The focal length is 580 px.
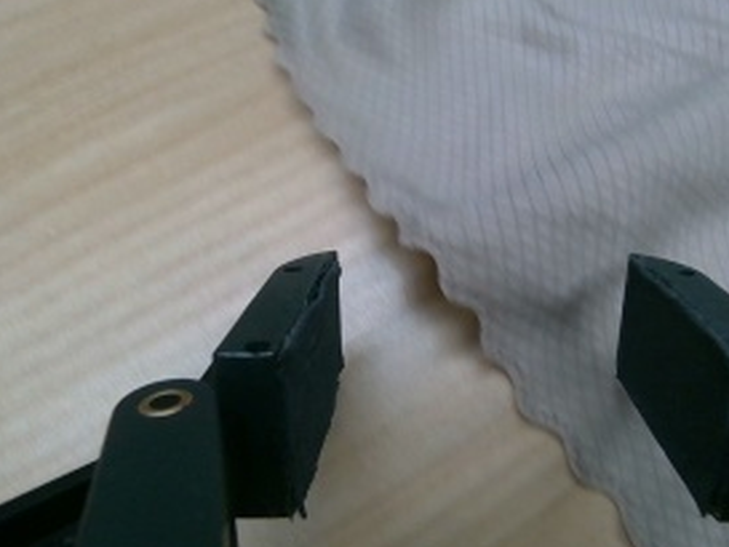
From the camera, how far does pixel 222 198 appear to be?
13.4 centimetres

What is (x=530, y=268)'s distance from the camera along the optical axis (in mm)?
100

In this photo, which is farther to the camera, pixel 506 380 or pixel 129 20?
pixel 129 20

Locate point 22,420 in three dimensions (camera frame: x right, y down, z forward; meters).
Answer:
(-0.063, 0.027, 0.114)

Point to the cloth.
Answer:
(684, 105)

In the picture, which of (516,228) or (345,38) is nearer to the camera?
(516,228)

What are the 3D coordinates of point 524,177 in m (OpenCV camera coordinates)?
(0.032, -0.019, 0.113)

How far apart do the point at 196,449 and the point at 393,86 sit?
10.8 centimetres

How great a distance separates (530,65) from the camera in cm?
14.0

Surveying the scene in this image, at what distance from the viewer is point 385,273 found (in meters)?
0.119

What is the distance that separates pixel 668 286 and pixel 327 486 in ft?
0.217

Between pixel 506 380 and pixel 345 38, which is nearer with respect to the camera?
pixel 506 380

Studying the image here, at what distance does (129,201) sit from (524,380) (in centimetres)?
9.5

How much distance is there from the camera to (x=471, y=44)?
0.150 meters

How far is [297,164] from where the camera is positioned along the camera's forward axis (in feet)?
0.448

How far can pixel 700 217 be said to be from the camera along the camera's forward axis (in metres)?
0.107

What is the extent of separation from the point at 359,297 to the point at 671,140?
7.1cm

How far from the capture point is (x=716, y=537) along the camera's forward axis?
79 millimetres
